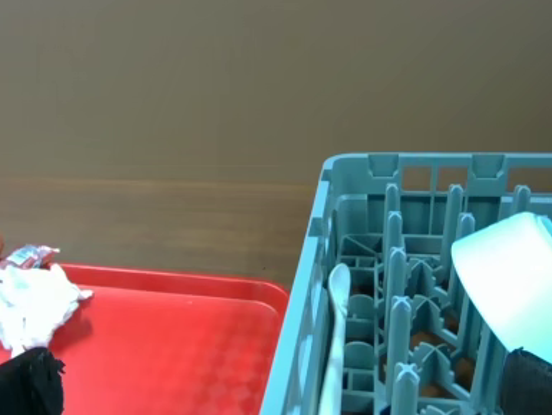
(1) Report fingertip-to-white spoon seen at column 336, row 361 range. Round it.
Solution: Around 0.22 meters, I'd say.
